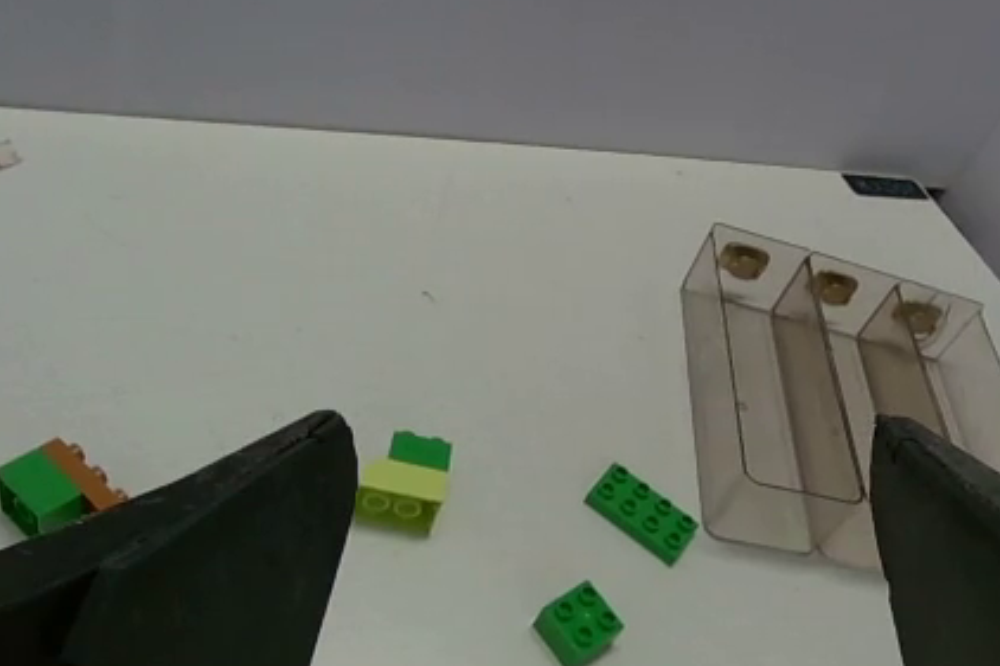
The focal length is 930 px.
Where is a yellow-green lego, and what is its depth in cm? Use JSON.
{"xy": [404, 494], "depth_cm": 46.6}
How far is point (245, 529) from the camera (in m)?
0.11
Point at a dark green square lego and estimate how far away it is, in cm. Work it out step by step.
Pixel: (39, 498)
Edge pixels: (12, 519), (61, 471)
Apparent span = sqrt((61 - 12)**2 + (519 - 471)**2) = 69 px
True span ~ 3.0 cm
Distance from the camera = focal length * true span / apparent span = 930 * 3.0 / 69 = 40.4 cm
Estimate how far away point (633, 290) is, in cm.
69.4
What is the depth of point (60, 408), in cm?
46.0
